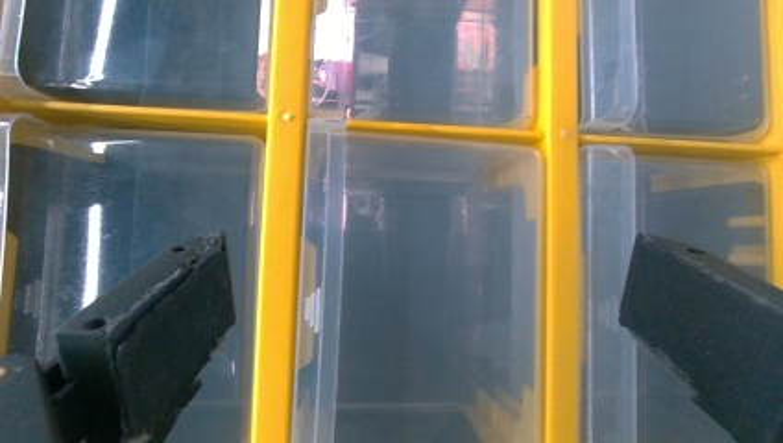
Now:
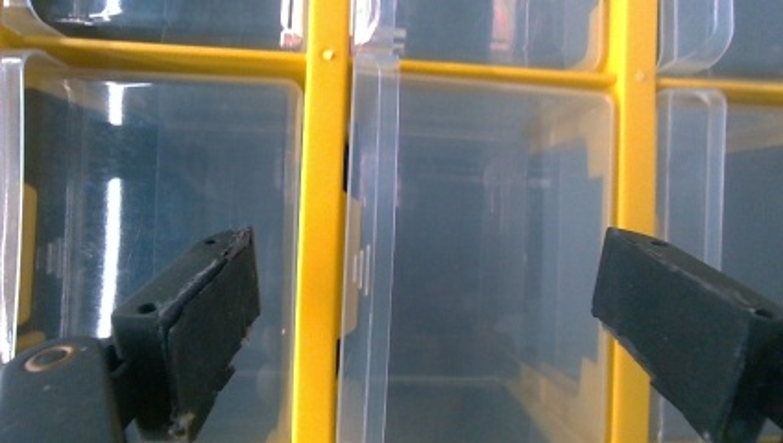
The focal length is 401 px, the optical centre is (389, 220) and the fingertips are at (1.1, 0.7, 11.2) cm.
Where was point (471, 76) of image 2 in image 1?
[417, 134]
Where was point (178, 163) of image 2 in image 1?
[153, 212]
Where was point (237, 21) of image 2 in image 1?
[207, 85]
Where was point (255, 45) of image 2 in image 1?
[224, 106]
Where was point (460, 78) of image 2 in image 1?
[407, 135]
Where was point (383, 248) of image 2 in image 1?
[331, 290]
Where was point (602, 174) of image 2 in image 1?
[535, 217]
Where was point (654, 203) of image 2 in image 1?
[579, 244]
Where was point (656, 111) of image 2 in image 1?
[579, 163]
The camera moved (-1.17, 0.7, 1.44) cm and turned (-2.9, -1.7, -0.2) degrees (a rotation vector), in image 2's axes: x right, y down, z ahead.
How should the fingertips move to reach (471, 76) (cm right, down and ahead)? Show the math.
In image 1: (417, 134)
Lens distortion: small
Corrected for the turn = (417, 134) rotated by (2.9, 1.7, 0.2) degrees = (430, 112)
Parallax in x = 430 − 471 = -41 px
Pixels from centre = 430 − 389 = 41 px
Depth = (focal length × move right − pixels from centre × move ahead) ÷ parallax = (401 × (-1.17) − 41 × 1.44) ÷ (-41) = (-469.17 − 59.04) ÷ (-41) = -528.21 ÷ (-41) = 12.9 cm
Right of the camera = (x − centre x) × depth ÷ focal length = (471 − 389) × 12.9 ÷ 401 = 2.6 cm
Down from the camera = (y − centre y) × depth ÷ focal length = (76 − 220) × 12.9 ÷ 401 = -4.6 cm
From the fingertips = (right, down, depth) − fingertips = (2.6, -4.6, 12.9) − (1.1, 0.7, 11.2) = (1.5, -5.3, 1.7) cm
Between the fingers? no
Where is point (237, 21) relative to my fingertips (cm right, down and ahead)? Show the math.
In image 1: (207, 85)
Lens distortion: small
Corrected for the turn = (207, 85) rotated by (2.9, 1.7, 0.2) degrees = (218, 63)
Parallax in y = 63 − 21 = 42 px
Pixels from centre = 63 − 220 = -157 px
Depth = (focal length × move down − pixels from centre × move ahead) ÷ parallax = (401 × 0.7 − (-157) × 1.44) ÷ 42 = (280.7 − (-226.08)) ÷ 42 = 506.78 ÷ 42 = 12.1 cm
Right of the camera = (x − centre x) × depth ÷ focal length = (237 − 389) × 12.1 ÷ 401 = -4.6 cm
Down from the camera = (y − centre y) × depth ÷ focal length = (21 − 220) × 12.1 ÷ 401 = -6.0 cm
From the fingertips = (right, down, depth) − fingertips = (-4.6, -6.0, 12.1) − (1.1, 0.7, 11.2) = (-5.7, -6.7, 0.9) cm
Between the fingers? no
